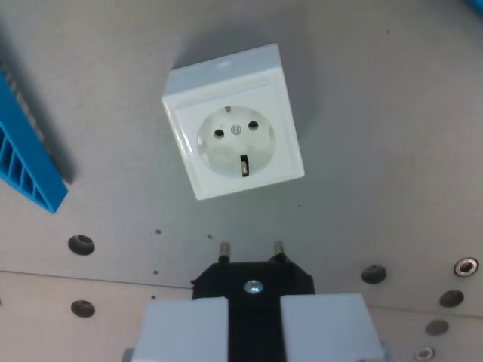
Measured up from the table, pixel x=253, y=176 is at 5.1 centimetres.
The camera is 26.4 centimetres above the table.
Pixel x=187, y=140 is 5.0 centimetres above the table.
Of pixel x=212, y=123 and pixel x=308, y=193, pixel x=212, y=123 is higher.
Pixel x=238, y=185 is 5.0 centimetres above the table.
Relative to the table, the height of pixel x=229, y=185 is 5.0 centimetres.
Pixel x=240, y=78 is 4.6 centimetres above the table.
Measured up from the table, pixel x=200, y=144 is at 4.7 centimetres.
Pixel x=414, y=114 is 0.0 centimetres above the table.
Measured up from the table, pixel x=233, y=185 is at 5.0 centimetres.
